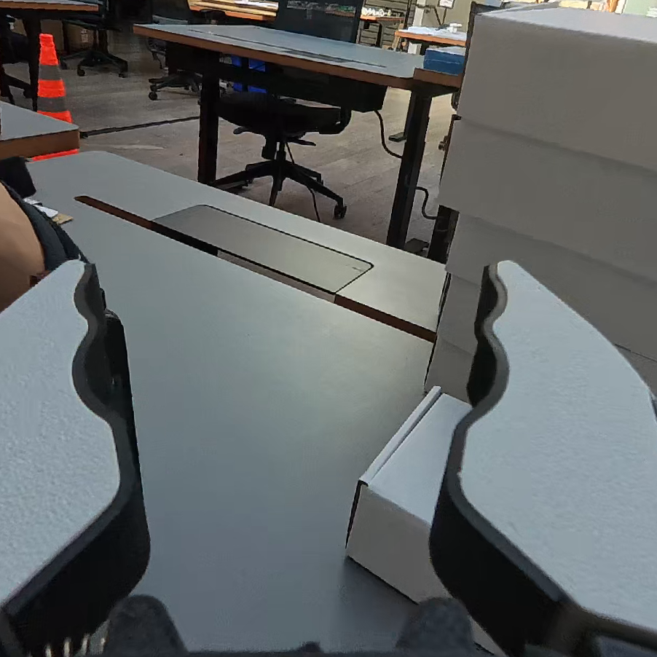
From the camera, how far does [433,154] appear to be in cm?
424.3

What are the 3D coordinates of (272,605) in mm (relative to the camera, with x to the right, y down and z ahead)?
(-28, 133, 293)

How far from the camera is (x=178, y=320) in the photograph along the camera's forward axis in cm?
49.9

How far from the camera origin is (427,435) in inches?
13.21

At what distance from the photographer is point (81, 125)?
3706 mm

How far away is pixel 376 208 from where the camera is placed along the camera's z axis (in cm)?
303.6

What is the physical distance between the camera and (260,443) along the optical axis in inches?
15.26

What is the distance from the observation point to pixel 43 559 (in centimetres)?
6.5

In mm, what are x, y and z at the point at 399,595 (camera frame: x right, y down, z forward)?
(35, 133, 310)

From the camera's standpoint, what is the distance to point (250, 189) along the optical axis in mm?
3060

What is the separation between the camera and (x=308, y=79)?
6.740 feet

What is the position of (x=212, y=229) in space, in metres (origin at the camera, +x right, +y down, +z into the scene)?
(-0.140, -0.122, 0.684)
